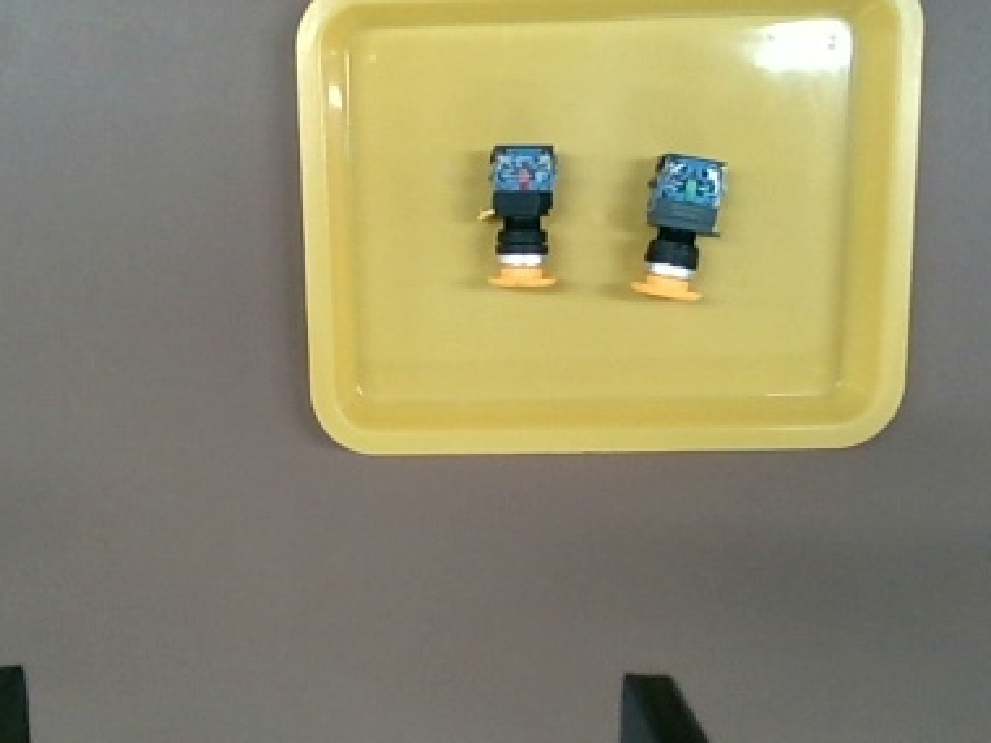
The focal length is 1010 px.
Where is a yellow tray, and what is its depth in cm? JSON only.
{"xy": [778, 71], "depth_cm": 55.9}
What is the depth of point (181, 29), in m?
0.57
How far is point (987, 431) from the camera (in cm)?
58.1
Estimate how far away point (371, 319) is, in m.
0.59
